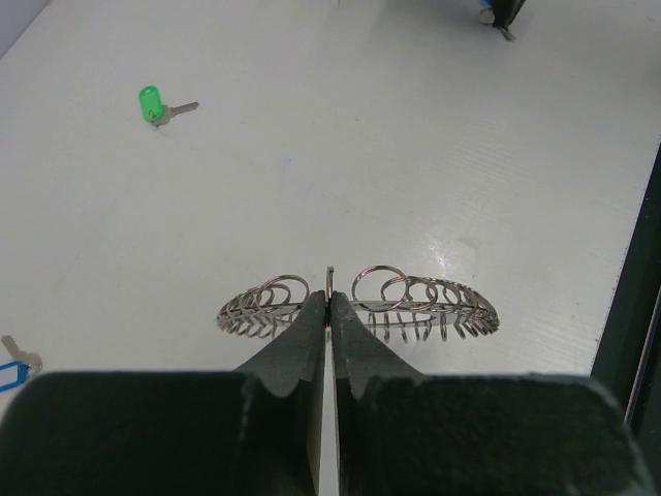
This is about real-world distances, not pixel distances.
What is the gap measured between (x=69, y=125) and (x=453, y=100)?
1.330 feet

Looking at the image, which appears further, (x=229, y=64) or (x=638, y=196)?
(x=229, y=64)

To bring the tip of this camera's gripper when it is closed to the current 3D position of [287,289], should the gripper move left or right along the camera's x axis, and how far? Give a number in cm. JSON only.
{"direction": "left", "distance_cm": 3.7}

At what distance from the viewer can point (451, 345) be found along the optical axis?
0.318 meters

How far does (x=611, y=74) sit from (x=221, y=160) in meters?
0.382

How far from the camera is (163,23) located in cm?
46.9

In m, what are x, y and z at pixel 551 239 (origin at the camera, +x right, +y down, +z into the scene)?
(0.182, -0.013, 0.336)

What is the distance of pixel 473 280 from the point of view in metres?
0.332

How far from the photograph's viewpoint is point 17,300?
1.231 feet

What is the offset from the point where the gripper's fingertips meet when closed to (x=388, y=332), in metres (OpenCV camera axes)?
(0.047, 0.045, 0.178)

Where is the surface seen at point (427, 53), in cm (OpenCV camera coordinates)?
(9.6, -20.5, 41.1)

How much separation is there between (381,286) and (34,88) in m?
0.455

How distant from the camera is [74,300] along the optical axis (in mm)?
369

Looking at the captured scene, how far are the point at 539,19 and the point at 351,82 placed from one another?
20.2cm

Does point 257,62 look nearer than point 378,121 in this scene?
No

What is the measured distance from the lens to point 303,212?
1.213 feet

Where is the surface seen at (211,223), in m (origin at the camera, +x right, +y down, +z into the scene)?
(-0.113, -0.029, 0.377)

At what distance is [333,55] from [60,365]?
39.5 cm

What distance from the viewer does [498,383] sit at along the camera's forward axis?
0.034 meters

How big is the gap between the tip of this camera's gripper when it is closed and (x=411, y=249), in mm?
210

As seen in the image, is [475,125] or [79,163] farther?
[79,163]

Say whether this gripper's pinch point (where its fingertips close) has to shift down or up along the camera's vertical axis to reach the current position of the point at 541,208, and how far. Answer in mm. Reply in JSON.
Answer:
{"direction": "up", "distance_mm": 57}

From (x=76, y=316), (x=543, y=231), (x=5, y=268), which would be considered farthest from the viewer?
(x=5, y=268)

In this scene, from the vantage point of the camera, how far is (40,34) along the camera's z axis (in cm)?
48.5

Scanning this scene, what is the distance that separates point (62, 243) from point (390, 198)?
31.8 centimetres

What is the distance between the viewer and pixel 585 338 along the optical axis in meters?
0.309

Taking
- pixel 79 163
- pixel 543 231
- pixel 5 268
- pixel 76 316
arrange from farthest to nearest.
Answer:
pixel 79 163 → pixel 5 268 → pixel 76 316 → pixel 543 231
